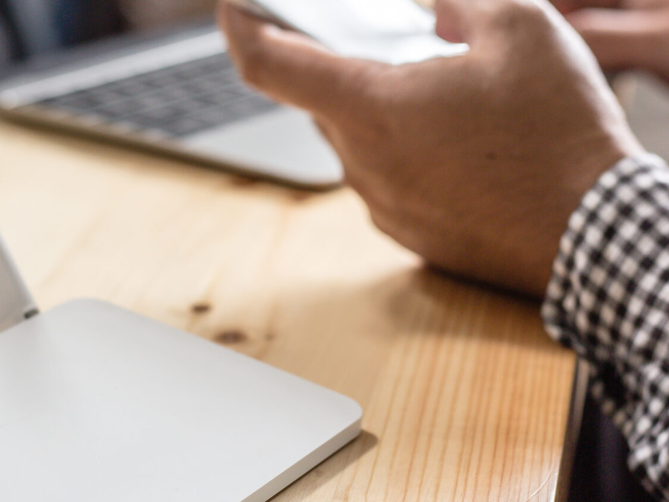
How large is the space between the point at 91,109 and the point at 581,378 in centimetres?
34

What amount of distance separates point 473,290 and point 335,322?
0.07 m

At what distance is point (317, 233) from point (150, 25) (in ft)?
0.95

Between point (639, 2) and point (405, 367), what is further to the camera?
point (639, 2)

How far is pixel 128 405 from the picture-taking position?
15.4 inches

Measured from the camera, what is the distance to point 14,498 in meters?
0.34

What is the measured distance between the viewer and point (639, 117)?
4.72 feet

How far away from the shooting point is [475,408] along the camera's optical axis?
43cm

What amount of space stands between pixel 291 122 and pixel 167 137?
0.08 meters

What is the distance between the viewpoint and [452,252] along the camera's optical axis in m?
0.52

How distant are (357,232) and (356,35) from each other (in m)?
0.09

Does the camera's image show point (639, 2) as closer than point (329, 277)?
No

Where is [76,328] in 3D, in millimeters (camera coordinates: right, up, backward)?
(-94, -28, -438)

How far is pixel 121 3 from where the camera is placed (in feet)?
2.57

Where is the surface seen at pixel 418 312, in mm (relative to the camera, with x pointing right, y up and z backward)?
(35, -25, -504)

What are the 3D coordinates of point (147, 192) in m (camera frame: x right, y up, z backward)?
(-0.10, 0.03, -0.61)

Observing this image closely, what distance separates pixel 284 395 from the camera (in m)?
0.41

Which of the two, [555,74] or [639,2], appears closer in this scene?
[555,74]

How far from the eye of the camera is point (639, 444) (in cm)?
48

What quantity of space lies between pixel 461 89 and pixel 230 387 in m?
0.17

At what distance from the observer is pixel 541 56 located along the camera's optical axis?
504 mm
